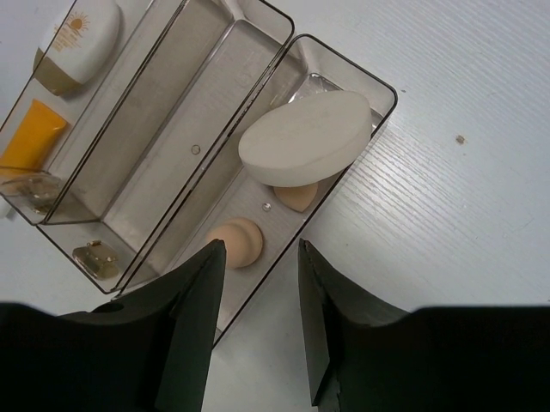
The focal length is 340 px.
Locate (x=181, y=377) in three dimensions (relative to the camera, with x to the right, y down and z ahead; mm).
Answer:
(-23, 42, 83)

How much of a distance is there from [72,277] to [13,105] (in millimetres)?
185

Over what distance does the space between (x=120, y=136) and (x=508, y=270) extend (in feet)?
1.007

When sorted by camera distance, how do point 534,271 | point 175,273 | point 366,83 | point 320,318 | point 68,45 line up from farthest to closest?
point 68,45
point 534,271
point 366,83
point 175,273
point 320,318

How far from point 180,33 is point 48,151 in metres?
0.184

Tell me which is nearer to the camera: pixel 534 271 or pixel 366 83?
pixel 366 83

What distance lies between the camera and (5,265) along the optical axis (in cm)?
34.0

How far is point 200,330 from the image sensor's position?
0.103 meters

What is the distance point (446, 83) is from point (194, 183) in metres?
0.198

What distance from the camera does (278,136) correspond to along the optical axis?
0.207m

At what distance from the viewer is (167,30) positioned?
229mm

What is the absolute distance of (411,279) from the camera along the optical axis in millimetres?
255

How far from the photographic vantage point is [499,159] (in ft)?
0.790

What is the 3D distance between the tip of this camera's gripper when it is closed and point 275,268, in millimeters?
132

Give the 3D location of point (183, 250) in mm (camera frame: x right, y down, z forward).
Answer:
(-81, 34, 296)

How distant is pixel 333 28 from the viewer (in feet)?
0.869

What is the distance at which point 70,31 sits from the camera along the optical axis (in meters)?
0.291

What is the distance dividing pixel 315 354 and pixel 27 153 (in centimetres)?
34.3

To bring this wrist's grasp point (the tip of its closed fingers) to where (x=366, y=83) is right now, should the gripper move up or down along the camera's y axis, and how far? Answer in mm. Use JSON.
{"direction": "up", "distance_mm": 97}

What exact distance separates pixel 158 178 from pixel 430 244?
23.2cm

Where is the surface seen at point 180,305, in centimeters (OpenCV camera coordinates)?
(-2.3, 2.3, 8.1)

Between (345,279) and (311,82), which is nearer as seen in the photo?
(345,279)

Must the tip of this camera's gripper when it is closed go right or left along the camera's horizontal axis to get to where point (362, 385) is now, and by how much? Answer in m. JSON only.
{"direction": "right", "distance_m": 0.021}

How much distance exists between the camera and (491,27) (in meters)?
0.241

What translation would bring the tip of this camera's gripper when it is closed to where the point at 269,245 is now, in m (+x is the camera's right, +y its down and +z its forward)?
(0.001, 0.012, 0.129)

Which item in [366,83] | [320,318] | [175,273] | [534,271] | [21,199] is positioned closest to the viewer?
[320,318]

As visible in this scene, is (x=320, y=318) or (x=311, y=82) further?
(x=311, y=82)
